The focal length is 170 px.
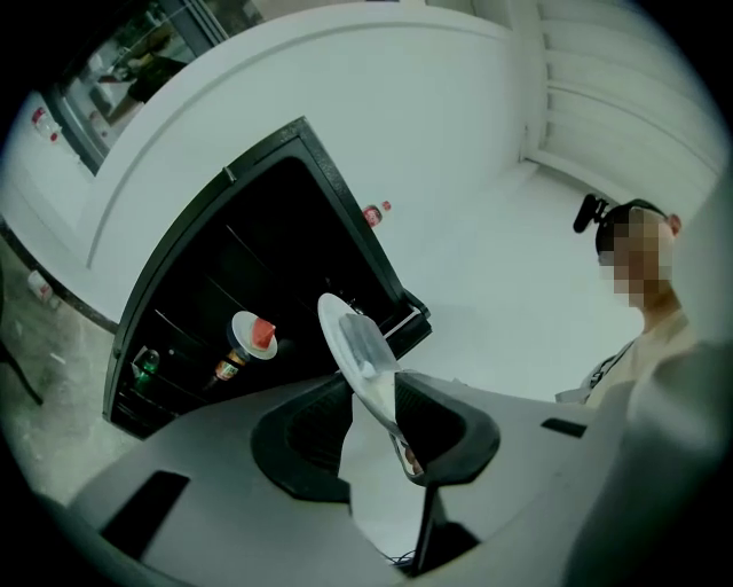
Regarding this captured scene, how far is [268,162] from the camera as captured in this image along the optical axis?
151 millimetres

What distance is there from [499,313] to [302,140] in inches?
31.22

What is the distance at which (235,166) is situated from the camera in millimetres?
137

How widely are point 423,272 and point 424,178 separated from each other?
0.427m

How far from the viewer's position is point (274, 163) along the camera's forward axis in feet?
0.507

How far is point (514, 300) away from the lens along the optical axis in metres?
0.597

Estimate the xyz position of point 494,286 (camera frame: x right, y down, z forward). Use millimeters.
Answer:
(540, -30, 658)

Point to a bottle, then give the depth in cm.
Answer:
(228, 368), 39.8 cm

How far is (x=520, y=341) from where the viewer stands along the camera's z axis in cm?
52.3

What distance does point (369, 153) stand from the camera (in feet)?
1.624

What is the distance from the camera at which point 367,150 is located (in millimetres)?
488

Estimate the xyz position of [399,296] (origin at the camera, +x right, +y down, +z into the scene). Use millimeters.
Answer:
(56, 7, 331)

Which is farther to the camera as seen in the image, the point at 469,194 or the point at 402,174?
the point at 469,194

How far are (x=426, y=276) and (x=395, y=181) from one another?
1.434 feet

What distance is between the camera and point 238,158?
13.4cm

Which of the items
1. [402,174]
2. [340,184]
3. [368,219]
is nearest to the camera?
[340,184]

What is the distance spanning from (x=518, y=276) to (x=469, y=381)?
1.661 feet

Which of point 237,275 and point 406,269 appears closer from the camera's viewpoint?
point 237,275
